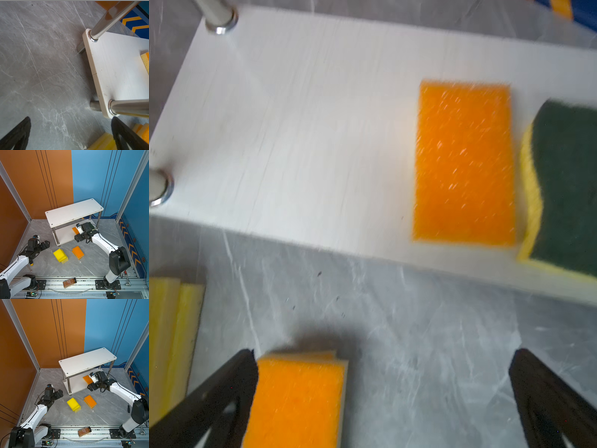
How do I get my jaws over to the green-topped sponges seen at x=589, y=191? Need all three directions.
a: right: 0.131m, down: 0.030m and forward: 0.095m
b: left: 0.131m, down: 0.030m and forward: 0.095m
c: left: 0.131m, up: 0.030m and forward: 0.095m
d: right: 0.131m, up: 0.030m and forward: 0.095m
d
